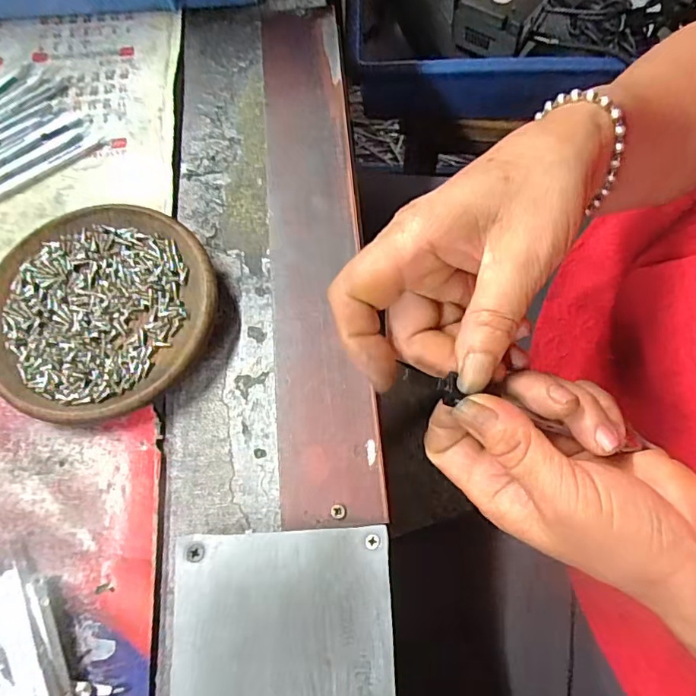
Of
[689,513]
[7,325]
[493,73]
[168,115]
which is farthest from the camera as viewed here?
[493,73]

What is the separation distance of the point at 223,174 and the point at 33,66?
0.481 feet

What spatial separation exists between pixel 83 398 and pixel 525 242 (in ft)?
0.703

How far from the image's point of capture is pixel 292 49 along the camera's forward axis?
349 millimetres

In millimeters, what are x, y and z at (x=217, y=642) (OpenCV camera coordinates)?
(-56, 128, 226)

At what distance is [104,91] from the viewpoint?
345 mm

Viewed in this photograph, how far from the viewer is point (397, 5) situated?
22.11 inches

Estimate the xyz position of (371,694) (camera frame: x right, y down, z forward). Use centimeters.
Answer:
(1.0, 14.5, 21.0)

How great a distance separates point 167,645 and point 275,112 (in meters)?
0.294

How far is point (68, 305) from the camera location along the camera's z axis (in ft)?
0.946

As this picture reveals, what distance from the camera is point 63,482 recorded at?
0.261 meters

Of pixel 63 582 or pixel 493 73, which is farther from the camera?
pixel 493 73

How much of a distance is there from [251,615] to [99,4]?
371mm

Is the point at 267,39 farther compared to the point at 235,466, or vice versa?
the point at 267,39

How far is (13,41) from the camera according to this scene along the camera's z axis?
363 millimetres

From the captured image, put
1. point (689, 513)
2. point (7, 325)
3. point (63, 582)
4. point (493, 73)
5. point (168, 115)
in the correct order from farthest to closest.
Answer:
1. point (493, 73)
2. point (168, 115)
3. point (7, 325)
4. point (63, 582)
5. point (689, 513)

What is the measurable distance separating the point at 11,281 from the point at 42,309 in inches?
0.82

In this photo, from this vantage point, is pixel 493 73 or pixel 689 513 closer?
pixel 689 513

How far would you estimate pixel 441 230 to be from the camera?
0.198 m

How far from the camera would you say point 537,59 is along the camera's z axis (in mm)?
470

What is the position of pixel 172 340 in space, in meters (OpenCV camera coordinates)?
(-0.087, -0.003, 0.274)

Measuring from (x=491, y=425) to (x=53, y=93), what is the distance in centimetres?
33.1

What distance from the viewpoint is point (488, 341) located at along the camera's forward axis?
0.202 metres
